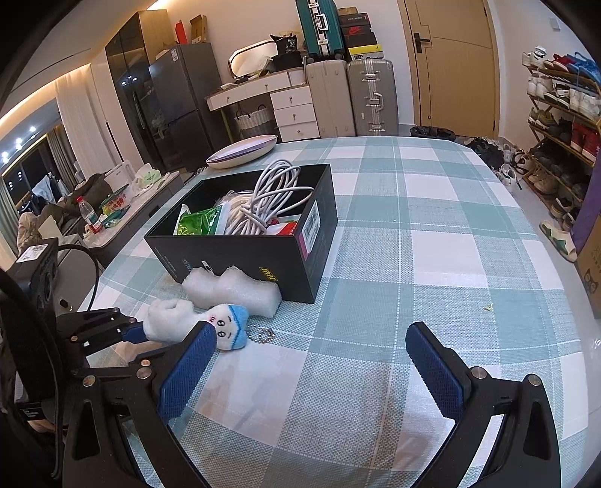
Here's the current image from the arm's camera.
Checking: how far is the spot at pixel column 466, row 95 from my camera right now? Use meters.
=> The spot at pixel column 466, row 95 sits about 1.486 m away.
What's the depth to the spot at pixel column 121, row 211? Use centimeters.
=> Approximately 93.4 cm.
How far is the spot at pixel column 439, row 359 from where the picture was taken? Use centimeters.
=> Roughly 7.3 cm from the viewpoint.
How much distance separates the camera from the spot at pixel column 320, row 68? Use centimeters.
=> Depth: 141.6 cm.
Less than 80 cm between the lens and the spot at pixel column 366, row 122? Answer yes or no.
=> No
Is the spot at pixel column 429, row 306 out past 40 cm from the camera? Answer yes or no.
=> No
